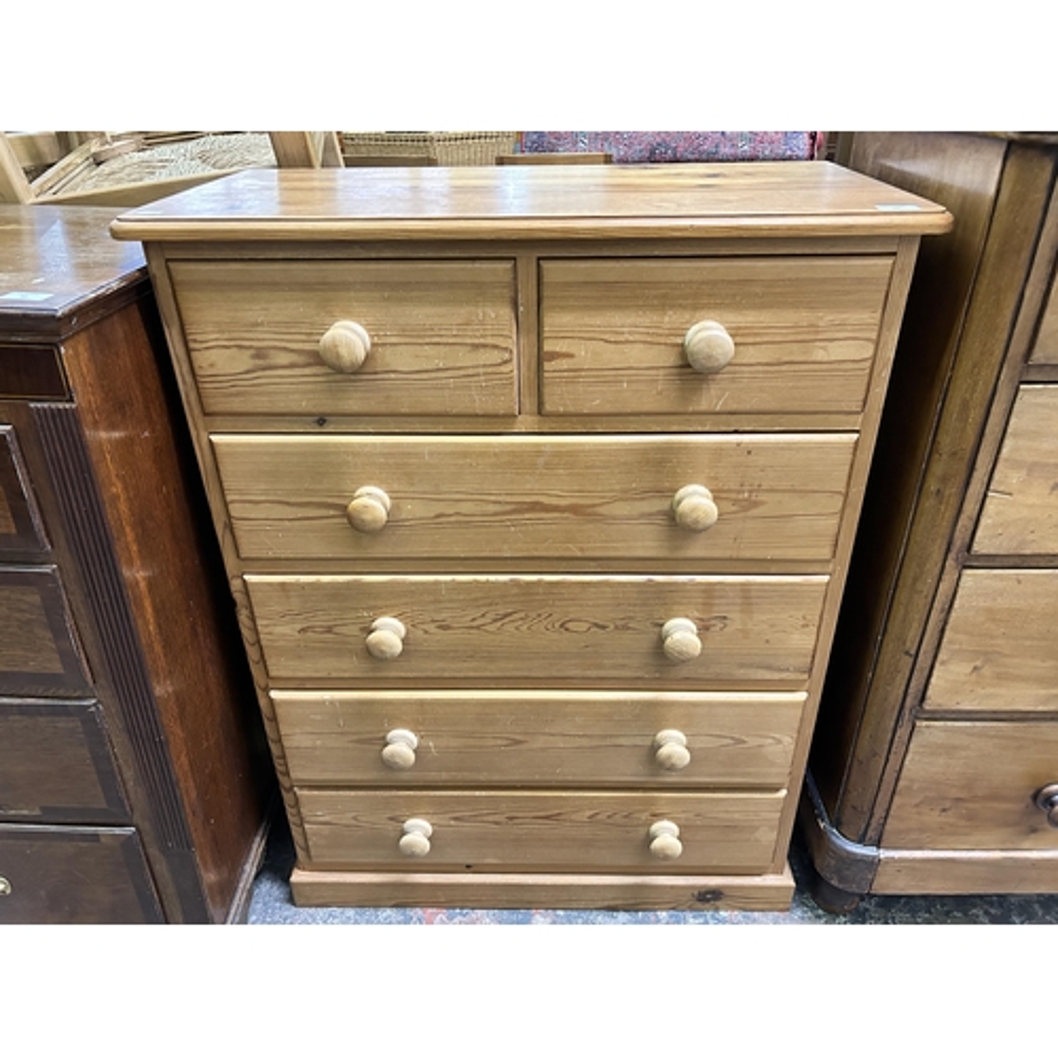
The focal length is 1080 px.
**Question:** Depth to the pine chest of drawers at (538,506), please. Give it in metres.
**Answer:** 1.40 m.

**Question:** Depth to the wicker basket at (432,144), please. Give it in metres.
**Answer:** 2.78 m.

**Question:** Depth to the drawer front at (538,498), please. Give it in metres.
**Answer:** 1.39 m.

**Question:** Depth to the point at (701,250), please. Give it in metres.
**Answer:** 1.26 m.

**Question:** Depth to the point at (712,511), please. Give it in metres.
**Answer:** 1.36 m.

